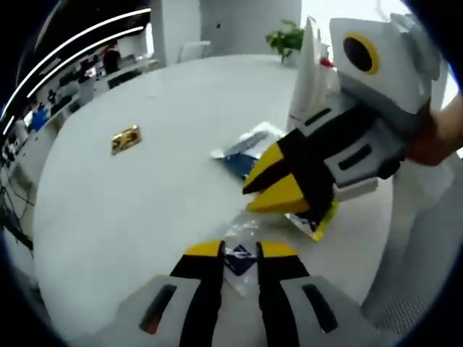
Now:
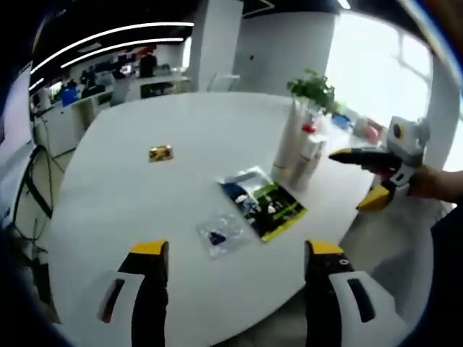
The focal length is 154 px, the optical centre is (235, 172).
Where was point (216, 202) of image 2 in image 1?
[221, 192]
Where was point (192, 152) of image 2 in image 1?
[167, 124]
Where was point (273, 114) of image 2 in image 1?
[257, 69]
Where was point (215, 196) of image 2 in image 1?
[218, 179]
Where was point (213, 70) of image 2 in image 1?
[179, 46]
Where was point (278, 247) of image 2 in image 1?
[335, 241]
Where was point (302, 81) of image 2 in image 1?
[281, 33]
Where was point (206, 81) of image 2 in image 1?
[174, 56]
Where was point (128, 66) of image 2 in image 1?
[92, 69]
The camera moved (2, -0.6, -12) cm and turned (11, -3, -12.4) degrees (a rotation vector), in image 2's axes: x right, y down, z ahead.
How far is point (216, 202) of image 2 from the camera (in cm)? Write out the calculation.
Match in image 1: (221, 192)
Lens distortion: small
Without the rotation = (221, 192) rotated by (-11, 3, 12.4) degrees = (221, 220)
Disparity in y = 220 - 202 = 18 px
Pixels from centre = 220 - 172 = 48 px
Depth = (focal length * move down - pixels from centre * move ahead) / disparity = (154 * (-0.6) - 48 * (-12)) / 18 = (-92.4 - (-576)) / 18 = 483.6 / 18 = 26.9 cm
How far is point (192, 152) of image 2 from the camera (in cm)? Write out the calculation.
Match in image 1: (167, 124)
Lens distortion: too large to triangulate
Estimated depth ~ 39.4 cm
